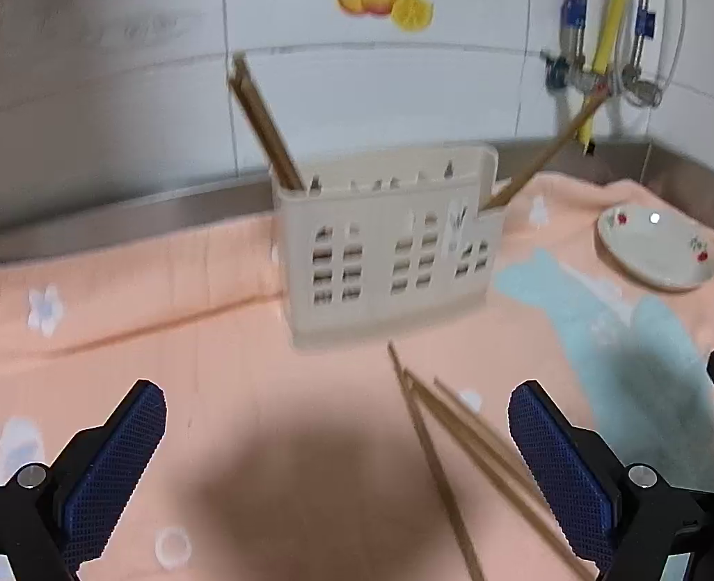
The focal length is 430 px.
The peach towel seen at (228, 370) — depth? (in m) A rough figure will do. 0.33m, roughly.
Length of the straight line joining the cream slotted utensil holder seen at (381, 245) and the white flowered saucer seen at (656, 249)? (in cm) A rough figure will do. Roughly 43cm.
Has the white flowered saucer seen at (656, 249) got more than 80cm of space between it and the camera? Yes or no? no
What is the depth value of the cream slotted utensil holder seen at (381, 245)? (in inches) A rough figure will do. Maybe 12in.
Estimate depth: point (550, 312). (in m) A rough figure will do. Estimated at 0.40m.
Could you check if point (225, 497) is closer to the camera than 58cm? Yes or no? yes
